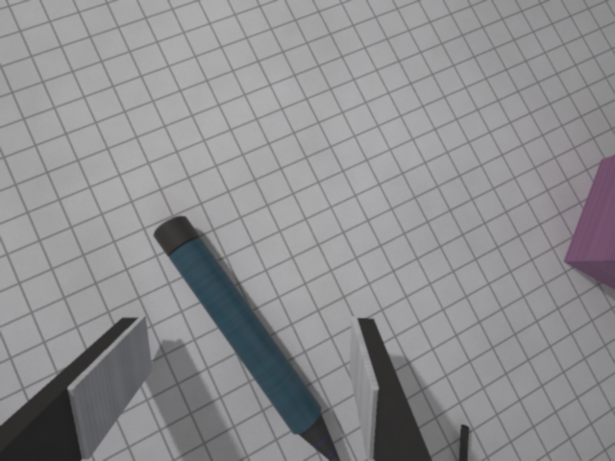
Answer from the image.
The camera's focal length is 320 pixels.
Let me know the depth of the marker near (245,333). Tell me briefly. 11.9 centimetres from the camera.
What's the distance from my viewpoint to the spot at pixel (455,11)? Tell me briefly. The camera is 16.4 centimetres from the spot at pixel (455,11).
Calculate the distance from the marker near (245,333) to the spot at pixel (3,13). Tell me briefly. approx 17.5 centimetres
Quick one: depth of the spot at pixel (585,372)? Tell me briefly. The depth is 14.8 centimetres.
Would you say the spot at pixel (486,302) lies more than 7 centimetres from where the camera is? Yes.
Straight-line distance, the spot at pixel (585,372) to the spot at pixel (455,11)? Tell me briefly. I get 18.9 centimetres.
